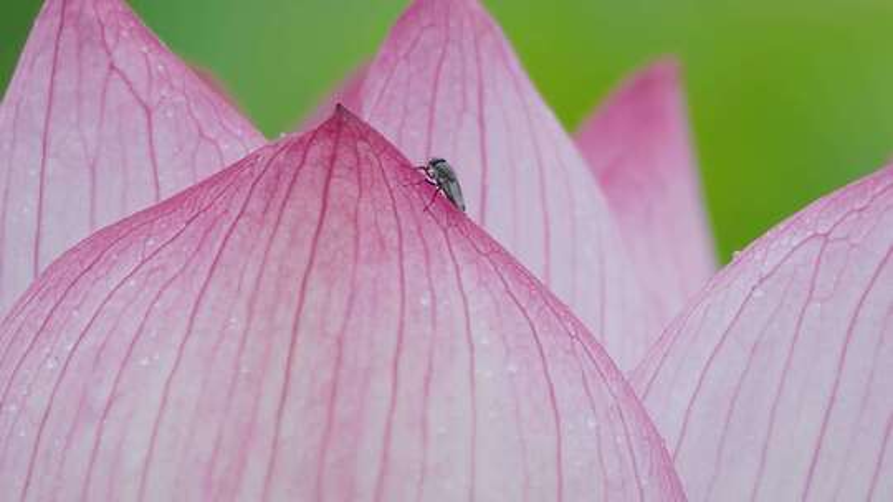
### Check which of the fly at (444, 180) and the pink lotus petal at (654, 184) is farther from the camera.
pink lotus petal

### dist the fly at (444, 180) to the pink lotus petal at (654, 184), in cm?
7.1

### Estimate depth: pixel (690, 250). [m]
0.289

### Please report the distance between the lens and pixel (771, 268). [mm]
220

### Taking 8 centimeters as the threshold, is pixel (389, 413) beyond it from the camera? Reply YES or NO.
YES.

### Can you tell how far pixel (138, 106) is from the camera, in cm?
23.5

